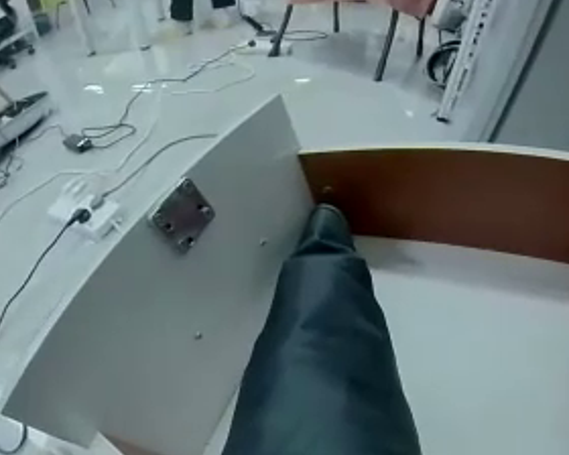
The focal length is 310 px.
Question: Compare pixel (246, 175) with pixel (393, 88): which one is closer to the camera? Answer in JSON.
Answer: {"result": "pixel (246, 175)"}

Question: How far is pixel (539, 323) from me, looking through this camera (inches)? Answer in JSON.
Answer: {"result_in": 7.0}

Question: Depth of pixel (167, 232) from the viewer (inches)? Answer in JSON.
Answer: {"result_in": 7.5}

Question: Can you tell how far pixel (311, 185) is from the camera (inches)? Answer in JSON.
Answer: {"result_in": 12.5}

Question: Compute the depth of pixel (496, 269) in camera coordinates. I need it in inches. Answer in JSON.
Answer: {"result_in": 9.1}

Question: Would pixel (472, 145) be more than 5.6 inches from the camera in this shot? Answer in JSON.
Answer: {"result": true}

